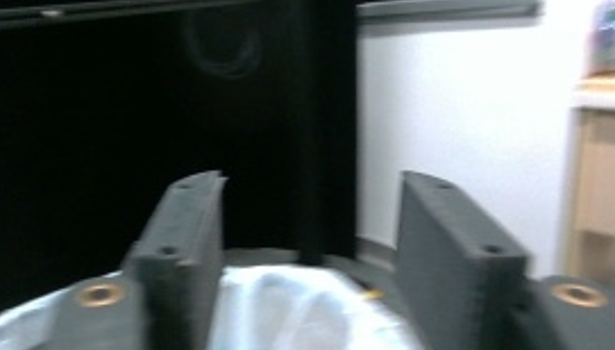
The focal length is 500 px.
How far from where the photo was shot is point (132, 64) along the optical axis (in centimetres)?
129.1

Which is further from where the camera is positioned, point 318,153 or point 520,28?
point 318,153

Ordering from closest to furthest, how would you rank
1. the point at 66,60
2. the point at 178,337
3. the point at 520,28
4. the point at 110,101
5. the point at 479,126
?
the point at 178,337
the point at 66,60
the point at 110,101
the point at 520,28
the point at 479,126

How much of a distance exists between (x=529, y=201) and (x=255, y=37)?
3.179 feet

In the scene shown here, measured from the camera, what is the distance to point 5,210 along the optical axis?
111.4cm

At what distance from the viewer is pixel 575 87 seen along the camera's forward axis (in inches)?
52.90

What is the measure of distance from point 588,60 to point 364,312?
1362 mm

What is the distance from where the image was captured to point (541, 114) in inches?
55.93

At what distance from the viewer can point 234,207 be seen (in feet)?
5.470

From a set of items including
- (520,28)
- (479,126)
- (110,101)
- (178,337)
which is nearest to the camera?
(178,337)

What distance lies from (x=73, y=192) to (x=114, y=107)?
0.802 ft

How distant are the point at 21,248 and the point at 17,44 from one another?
489 mm

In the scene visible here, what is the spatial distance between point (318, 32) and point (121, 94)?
0.616m

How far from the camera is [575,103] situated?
4.407ft

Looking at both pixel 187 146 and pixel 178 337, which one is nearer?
pixel 178 337

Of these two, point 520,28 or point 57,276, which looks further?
point 520,28

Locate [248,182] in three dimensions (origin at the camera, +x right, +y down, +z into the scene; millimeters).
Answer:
(-204, 27, 1672)

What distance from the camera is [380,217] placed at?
75.97 inches

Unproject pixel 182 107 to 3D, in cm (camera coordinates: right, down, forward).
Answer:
(-37.2, -19.8, 144.0)

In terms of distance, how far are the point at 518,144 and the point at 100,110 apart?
1177 millimetres

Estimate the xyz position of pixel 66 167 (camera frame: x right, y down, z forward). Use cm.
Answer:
(-61.1, -2.0, 120.3)

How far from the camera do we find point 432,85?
5.272 feet

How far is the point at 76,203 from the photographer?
124.1 cm
